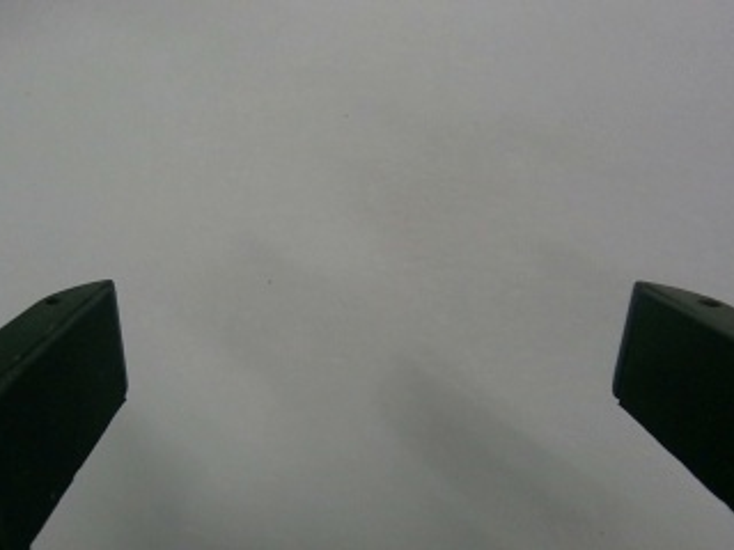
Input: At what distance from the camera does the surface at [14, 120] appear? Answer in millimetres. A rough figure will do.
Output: 214 mm
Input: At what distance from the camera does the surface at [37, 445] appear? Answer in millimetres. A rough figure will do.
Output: 61 mm
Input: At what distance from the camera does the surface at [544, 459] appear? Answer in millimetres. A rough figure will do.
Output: 144 mm
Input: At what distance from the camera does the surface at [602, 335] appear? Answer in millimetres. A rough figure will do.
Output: 158 mm
